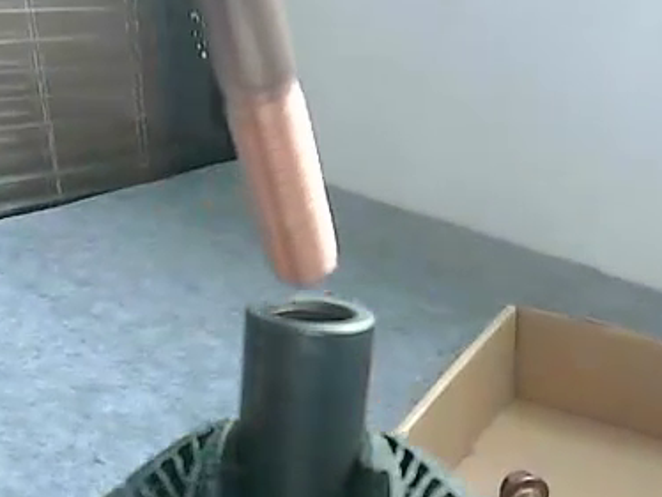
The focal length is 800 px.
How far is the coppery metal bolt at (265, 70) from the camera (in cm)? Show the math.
Actual span ≈ 1.0 cm
Endpoints: (219, 80), (293, 65)
Span in pixels = √((293 - 219)² + (80 - 65)²) = 76 px
Distance from the camera = focal length × actual span / span in pixels = 800 × 1.0 / 76 = 10.5 cm
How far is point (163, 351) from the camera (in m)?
0.460
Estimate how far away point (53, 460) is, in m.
0.367
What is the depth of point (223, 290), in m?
0.529
